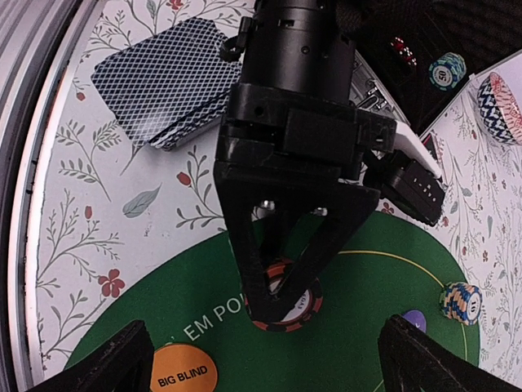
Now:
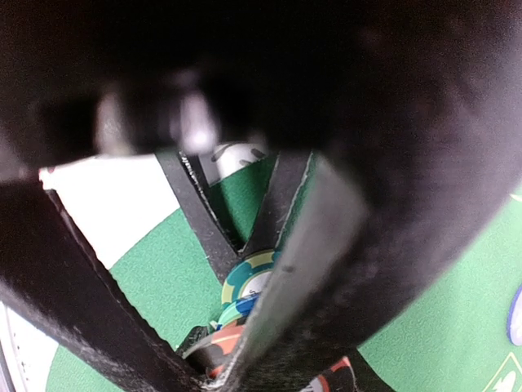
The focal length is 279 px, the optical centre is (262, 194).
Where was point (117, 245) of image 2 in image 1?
[138, 271]
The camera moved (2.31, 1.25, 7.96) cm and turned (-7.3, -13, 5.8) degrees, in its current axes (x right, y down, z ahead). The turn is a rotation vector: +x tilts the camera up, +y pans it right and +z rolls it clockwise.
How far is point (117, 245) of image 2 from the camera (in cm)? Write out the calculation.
In image 1: (138, 271)
Lens distortion: too large to triangulate
Estimated depth ≈ 10.2 cm
